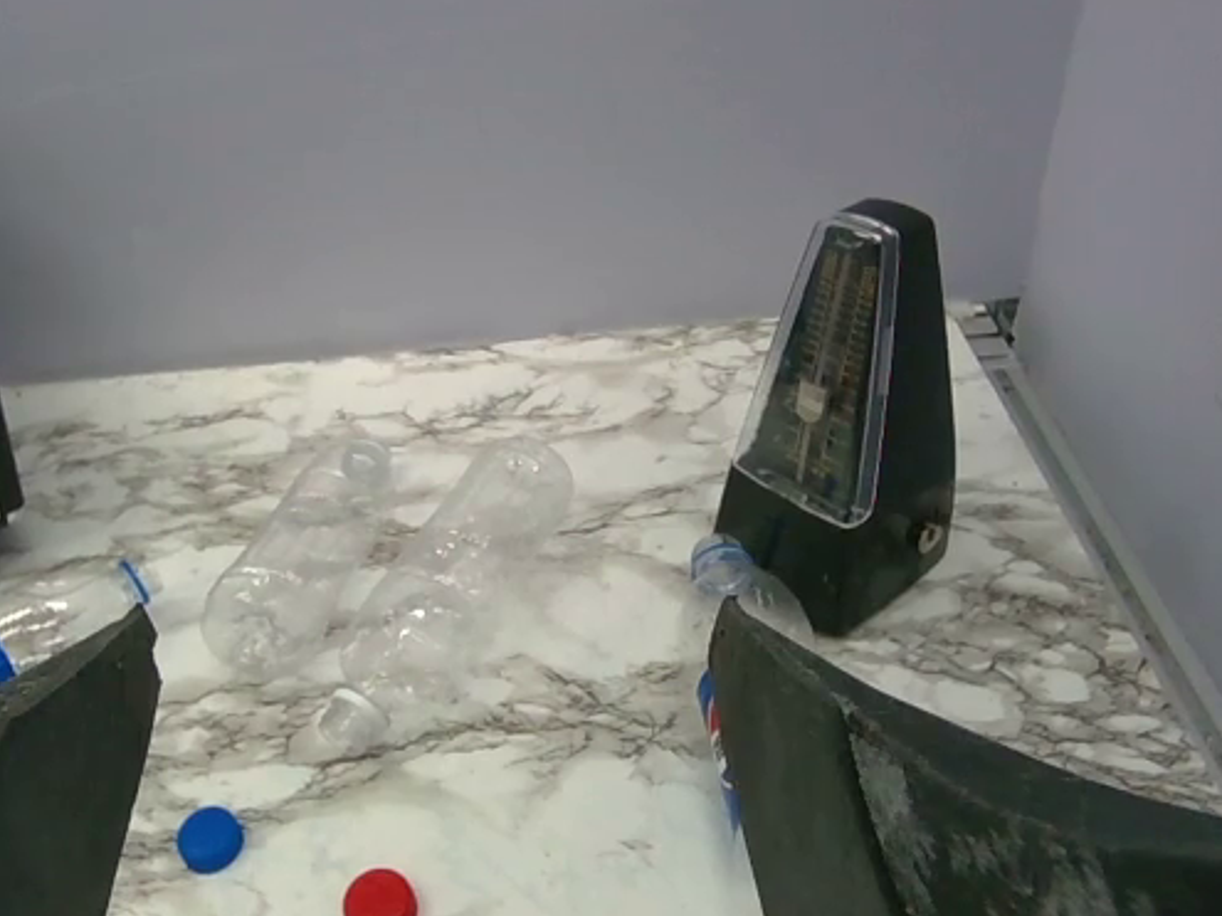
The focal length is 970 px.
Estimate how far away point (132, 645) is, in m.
0.139
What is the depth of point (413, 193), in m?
0.723
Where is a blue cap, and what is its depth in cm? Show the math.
Pixel: (211, 843)
Endpoints: (187, 817), (233, 862)
Size in the image = sqrt((233 - 187)^2 + (862 - 817)^2) = 64 px
Real size: about 3.2 cm
Distance = focal length * real size / size in the image = 970 * 3.2 / 64 = 48.5 cm
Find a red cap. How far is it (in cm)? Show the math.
Pixel: (381, 907)
Endpoints: (344, 907), (418, 907)
Size in the image = 418 - 344 = 74 px
Real size: about 3.3 cm
Distance = focal length * real size / size in the image = 970 * 3.3 / 74 = 43.3 cm
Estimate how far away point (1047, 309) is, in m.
0.683
